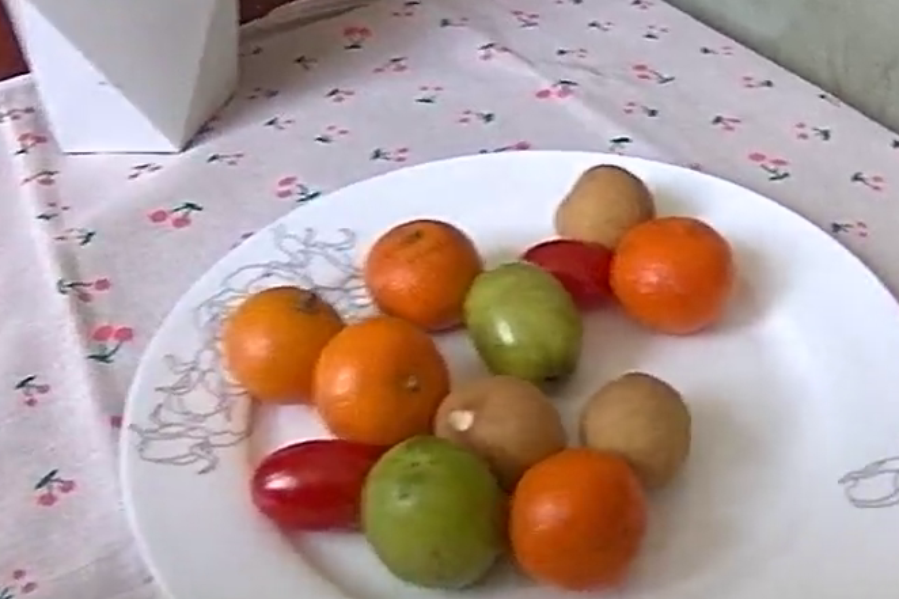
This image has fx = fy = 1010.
Would the white angular planter at (128, 44) need a longer hook than the green fruit at (436, 510) to pull it in to the camera? -> yes
If the photo is rotated 90 degrees clockwise, which ends up farther right: the white angular planter at (128, 44) or the kiwi at (633, 417)? -> the white angular planter
If a robot used the white angular planter at (128, 44)'s position as its estimate of where the kiwi at (633, 417) is, which way would that estimate be off in the image, right or left? -> left
When packing a bag, which of the green fruit at (436, 510) or the white plate at (791, 534) is the bulkier item to fit in? -> the white plate
If y increases upward from the bottom of the image, is the y of the green fruit at (436, 510) minus the y of the kiwi at (633, 417) positive or negative? -> negative
If both were moved onto an empty tray, which would take up less of its surface, the white plate at (791, 534) or the green fruit at (436, 510)? -> the green fruit
